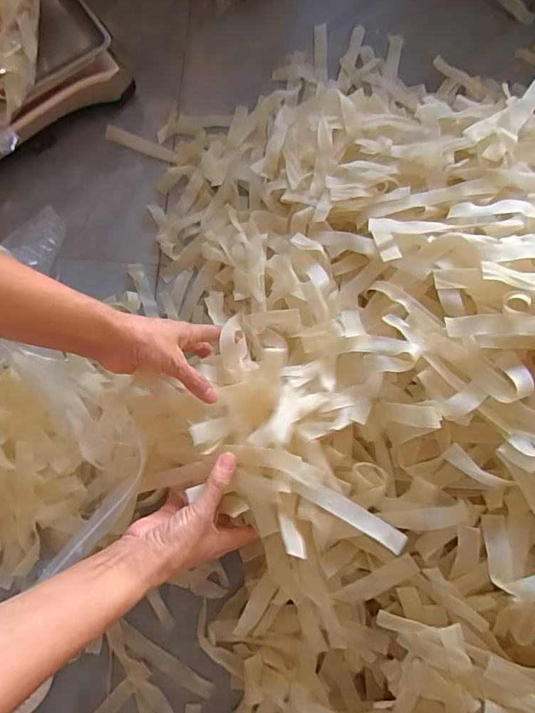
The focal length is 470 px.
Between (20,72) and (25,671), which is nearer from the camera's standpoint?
(25,671)

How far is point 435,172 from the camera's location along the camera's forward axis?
50.4cm

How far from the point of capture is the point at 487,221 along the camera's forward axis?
0.465 metres

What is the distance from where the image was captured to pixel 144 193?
0.608m

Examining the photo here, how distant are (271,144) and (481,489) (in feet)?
1.428

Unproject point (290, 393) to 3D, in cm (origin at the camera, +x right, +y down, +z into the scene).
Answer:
(1.6, 3.0, 44.0)

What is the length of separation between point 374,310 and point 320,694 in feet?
1.236

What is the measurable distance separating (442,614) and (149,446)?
0.968 ft

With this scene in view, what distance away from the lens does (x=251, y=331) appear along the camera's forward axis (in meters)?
0.506

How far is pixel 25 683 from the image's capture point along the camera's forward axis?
0.971 feet

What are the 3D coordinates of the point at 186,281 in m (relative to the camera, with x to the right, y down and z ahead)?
(-0.111, -0.102, 0.594)

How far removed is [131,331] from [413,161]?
1.150 feet

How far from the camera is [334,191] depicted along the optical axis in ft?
1.722

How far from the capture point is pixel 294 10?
68.5cm

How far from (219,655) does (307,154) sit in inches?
22.37

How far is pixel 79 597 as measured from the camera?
1.120 feet

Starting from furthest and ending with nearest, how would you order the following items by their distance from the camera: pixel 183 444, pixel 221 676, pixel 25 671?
pixel 221 676, pixel 183 444, pixel 25 671

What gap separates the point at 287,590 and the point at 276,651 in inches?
3.33

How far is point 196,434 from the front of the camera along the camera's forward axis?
1.415 feet

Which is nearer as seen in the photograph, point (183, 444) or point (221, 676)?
point (183, 444)

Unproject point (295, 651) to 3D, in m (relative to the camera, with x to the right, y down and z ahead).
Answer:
(0.022, 0.291, 0.495)

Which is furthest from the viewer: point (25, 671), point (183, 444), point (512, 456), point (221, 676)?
point (221, 676)
